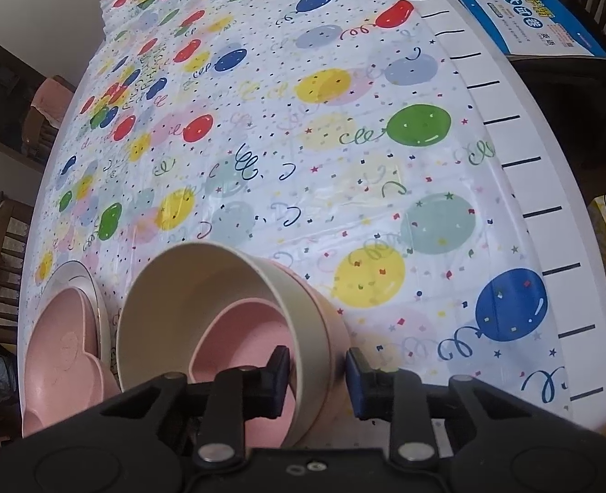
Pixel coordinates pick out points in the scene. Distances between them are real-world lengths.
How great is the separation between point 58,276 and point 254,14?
424mm

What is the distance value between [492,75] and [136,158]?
39.0 centimetres

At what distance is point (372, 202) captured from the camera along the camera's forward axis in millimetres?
226

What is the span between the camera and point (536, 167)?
18.3cm

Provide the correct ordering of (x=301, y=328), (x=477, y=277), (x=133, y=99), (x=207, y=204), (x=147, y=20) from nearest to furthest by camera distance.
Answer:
1. (x=301, y=328)
2. (x=477, y=277)
3. (x=207, y=204)
4. (x=133, y=99)
5. (x=147, y=20)

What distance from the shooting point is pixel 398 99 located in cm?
24.5

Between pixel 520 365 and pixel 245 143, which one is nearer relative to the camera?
pixel 520 365

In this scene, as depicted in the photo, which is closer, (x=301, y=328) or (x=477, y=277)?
(x=301, y=328)

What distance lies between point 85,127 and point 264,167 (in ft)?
1.592

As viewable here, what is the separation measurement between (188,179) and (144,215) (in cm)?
6.4

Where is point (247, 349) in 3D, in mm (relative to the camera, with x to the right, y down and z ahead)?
(-29, 53, 170)

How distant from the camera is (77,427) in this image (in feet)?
0.173

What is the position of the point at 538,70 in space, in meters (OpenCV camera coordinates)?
(0.487, -0.387, 0.519)

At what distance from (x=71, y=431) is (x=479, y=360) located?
0.621ft

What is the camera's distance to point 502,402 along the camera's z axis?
0.225 feet

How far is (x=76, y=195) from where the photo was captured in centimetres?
43.9

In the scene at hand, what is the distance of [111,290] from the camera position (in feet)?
1.048

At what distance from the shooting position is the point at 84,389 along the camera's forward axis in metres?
0.263

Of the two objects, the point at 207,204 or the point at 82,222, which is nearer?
the point at 207,204

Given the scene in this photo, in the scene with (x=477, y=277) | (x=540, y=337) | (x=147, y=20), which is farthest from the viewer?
(x=147, y=20)

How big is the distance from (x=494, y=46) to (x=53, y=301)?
1.680 ft

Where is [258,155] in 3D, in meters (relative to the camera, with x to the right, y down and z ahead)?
(-0.039, -0.079, 0.286)

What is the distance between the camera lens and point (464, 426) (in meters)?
0.065
